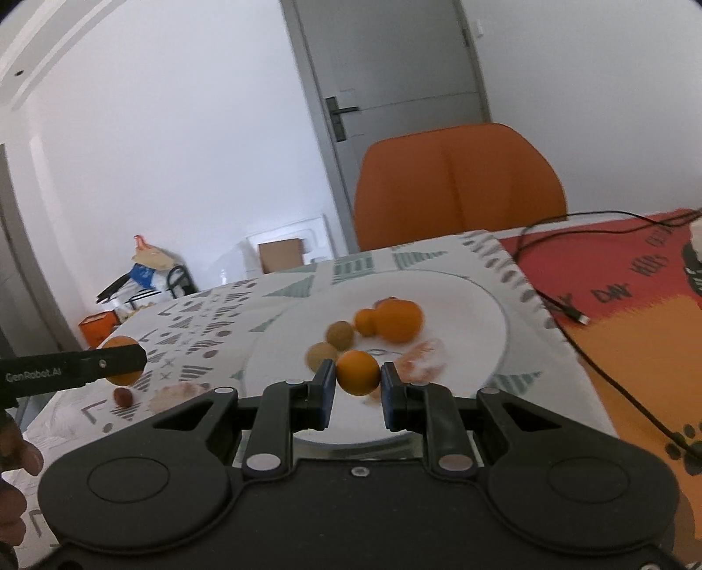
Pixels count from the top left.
1. How do the spot at pixel column 198, row 212 and the spot at pixel column 205, row 375 compare, which is closer to the camera?
the spot at pixel column 205, row 375
2. Along the viewing direction, how far away is the white plate at column 474, row 316?
25.1 cm
3. How far does the spot at pixel column 301, row 217 lie from the point of view of this shot?
170.7 cm
4. Quick one: depth of the small orange at column 356, row 372?
12.8 cm
5. Tell me the distance from the viewpoint to the spot at pixel column 555, row 382.
19.2 cm
6. From this vantage point, how far off is the spot at pixel column 180, row 61?
128.7 cm
7. Depth reading at the spot at pixel column 592, row 447?
5.2 cm
